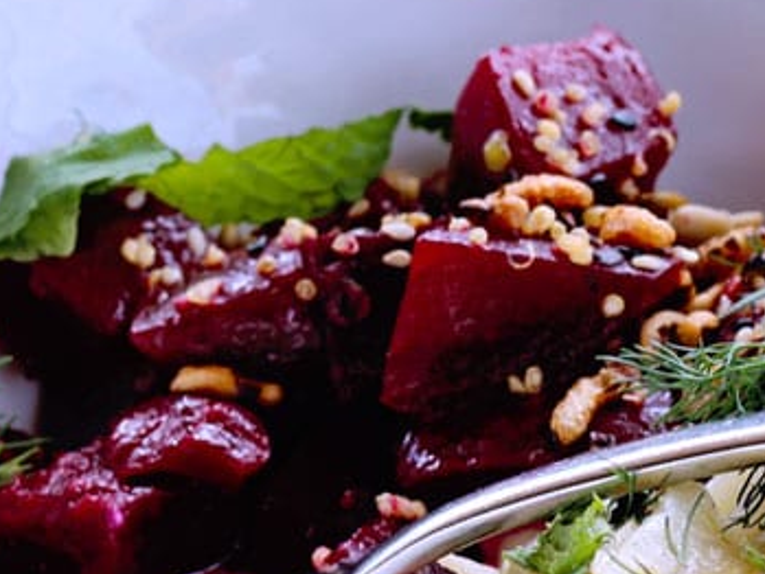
Query: How far is it from the diced beet at x=509, y=316 over to the leafy green garnish at x=279, y=174? [inches]
Result: 2
Query: How far is it from the herb garnish at x=189, y=182 over to the spot at pixel x=38, y=513? [inches]
Result: 2
Query: How far is it from the spot at pixel x=557, y=112 over to the spot at pixel x=31, y=406? [inches]
Result: 3
Query: Report the depth value at the spot at pixel x=97, y=84. [inches]
Result: 14
Query: What's the distance from my viewpoint to the herb garnish at x=189, y=182? [inches]
Result: 14
